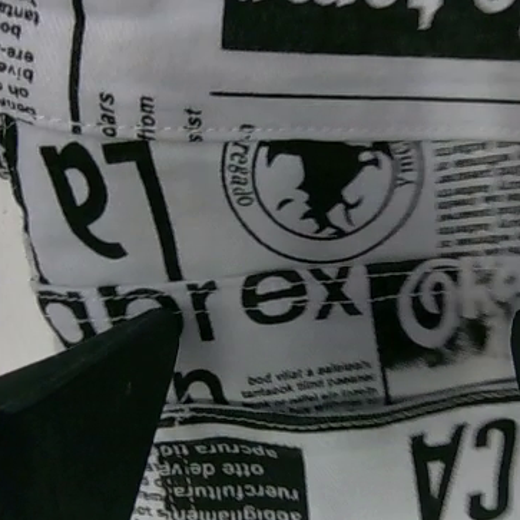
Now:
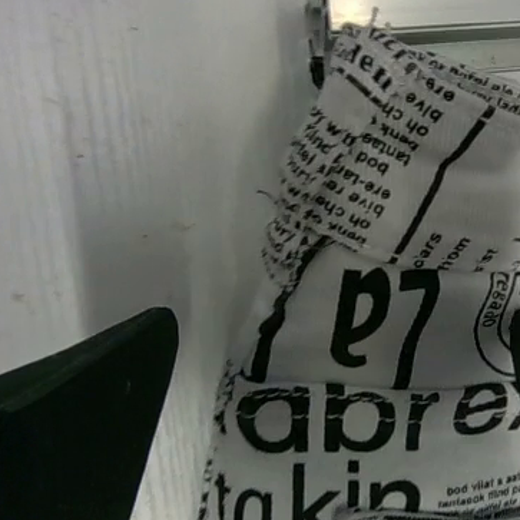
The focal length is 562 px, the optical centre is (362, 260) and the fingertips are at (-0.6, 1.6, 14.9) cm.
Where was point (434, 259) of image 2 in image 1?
[127, 126]
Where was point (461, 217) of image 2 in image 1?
[124, 71]
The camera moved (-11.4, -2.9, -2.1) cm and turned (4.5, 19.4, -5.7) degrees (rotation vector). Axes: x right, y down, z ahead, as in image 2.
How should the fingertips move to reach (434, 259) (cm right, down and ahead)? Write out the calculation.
Match in image 1: (127, 126)
Lens distortion: small
With the camera's turn undone = (127, 126) rotated by (-4.5, -19.4, 5.7) degrees = (-120, 109)
Parallax in x = -120 - 434 = -554 px
Pixels from centre = -120 - 362 = -482 px
Depth = (focal length * move right - pixels from centre * move ahead) / parallax = (562 * (-11.4) - (-482) * (-2.1)) / (-554) = (-6406.8 - 1012.2) / (-554) = -7419 / (-554) = 13.4 cm
Right of the camera = (x - centre x) * depth / focal length = (434 - 362) * 13.4 / 562 = 1.7 cm
Down from the camera = (y - centre y) * depth / focal length = (259 - 260) * 13.4 / 562 = 0.0 cm
From the fingertips = (right, down, depth) - fingertips = (1.7, 0.0, 13.4) - (-0.6, 1.6, 14.9) = (2.3, -1.6, -1.5) cm
Between the fingers? no
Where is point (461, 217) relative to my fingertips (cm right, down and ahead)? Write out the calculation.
Match in image 1: (124, 71)
Lens distortion: small
With the camera's turn undone = (124, 71) rotated by (-4.5, -19.4, 5.7) degrees = (-113, 44)
Parallax in x = -113 - 461 = -574 px
Pixels from centre = -113 - 362 = -475 px
Depth = (focal length * move right - pixels from centre * move ahead) / parallax = (562 * (-11.4) - (-475) * (-2.1)) / (-574) = (-6406.8 - 997.5) / (-574) = -7404.3 / (-574) = 12.9 cm
Right of the camera = (x - centre x) * depth / focal length = (461 - 362) * 12.9 / 562 = 2.3 cm
Down from the camera = (y - centre y) * depth / focal length = (217 - 260) * 12.9 / 562 = -1.0 cm
From the fingertips = (right, down, depth) - fingertips = (2.3, -1.0, 12.9) - (-0.6, 1.6, 14.9) = (2.9, -2.6, -2.0) cm
Between the fingers? no
